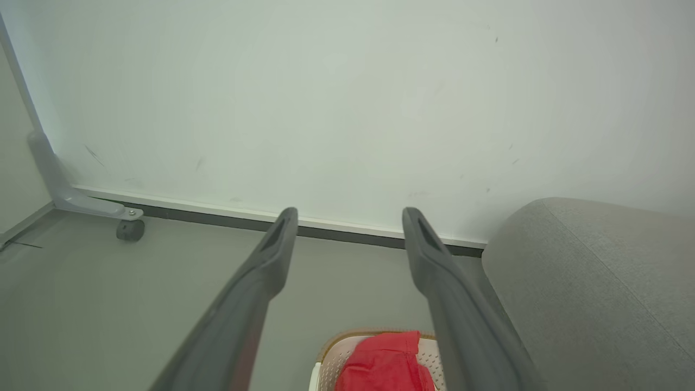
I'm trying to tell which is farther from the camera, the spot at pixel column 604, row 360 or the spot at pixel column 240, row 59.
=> I'd go with the spot at pixel column 240, row 59.
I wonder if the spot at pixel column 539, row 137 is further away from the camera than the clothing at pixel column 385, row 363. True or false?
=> True
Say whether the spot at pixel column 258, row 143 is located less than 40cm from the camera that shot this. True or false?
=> False
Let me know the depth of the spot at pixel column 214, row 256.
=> Approximately 68.3cm.
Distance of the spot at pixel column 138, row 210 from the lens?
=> Roughly 64.4cm.
